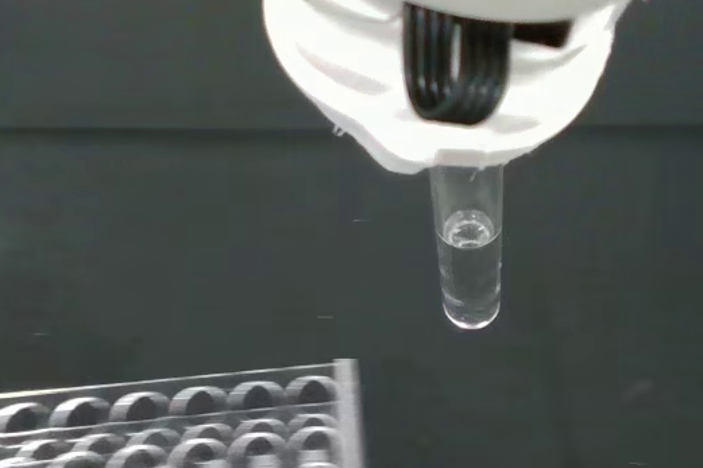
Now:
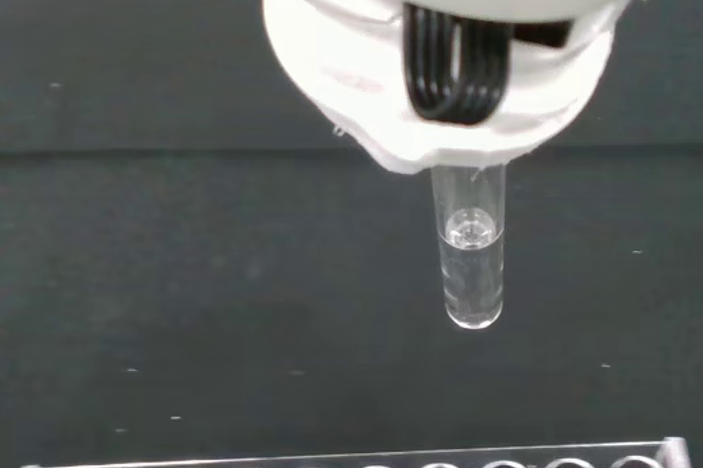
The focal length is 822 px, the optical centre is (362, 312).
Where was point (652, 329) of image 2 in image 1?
[366, 285]
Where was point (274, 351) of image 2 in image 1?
[17, 313]
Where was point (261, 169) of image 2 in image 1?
[13, 146]
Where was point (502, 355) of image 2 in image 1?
[235, 310]
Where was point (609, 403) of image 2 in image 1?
[324, 348]
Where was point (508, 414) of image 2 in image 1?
[236, 361]
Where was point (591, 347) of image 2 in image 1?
[313, 301]
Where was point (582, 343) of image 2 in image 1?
[305, 298]
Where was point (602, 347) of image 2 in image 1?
[322, 301]
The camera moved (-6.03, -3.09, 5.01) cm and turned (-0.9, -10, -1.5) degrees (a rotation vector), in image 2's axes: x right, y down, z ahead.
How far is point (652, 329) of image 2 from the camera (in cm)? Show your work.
In image 1: (366, 285)
Lens distortion: small
Corrected for the turn = (366, 285) rotated by (0.9, 10, 1.5) degrees = (512, 274)
Parallax in x = 512 - 652 = -140 px
Pixels from centre = 512 - 362 = 150 px
Depth = (focal length * move right - pixels from centre * move ahead) / parallax = (822 * (-6.03) - 150 * 5.01) / (-140) = (-4956.66 - 751.5) / (-140) = -5708.16 / (-140) = 40.8 cm
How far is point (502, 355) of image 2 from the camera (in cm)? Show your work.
In image 1: (235, 310)
Lens distortion: small
Corrected for the turn = (235, 310) rotated by (0.9, 10, 1.5) degrees = (380, 296)
Parallax in x = 380 - 502 = -122 px
Pixels from centre = 380 - 362 = 18 px
Depth = (focal length * move right - pixels from centre * move ahead) / parallax = (822 * (-6.03) - 18 * 5.01) / (-122) = (-4956.66 - 90.18) / (-122) = -5046.84 / (-122) = 41.4 cm
